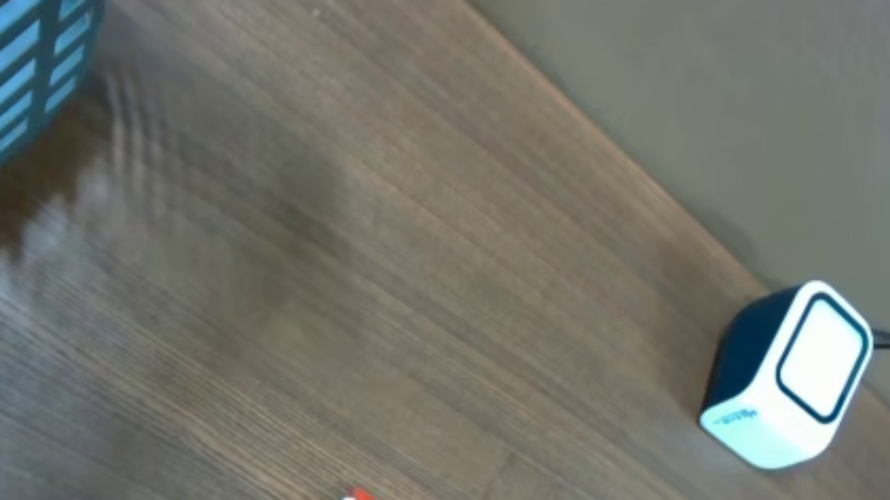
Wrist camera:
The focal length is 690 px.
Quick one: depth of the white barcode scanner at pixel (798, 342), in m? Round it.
0.49 meters
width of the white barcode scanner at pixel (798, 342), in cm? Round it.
14 centimeters
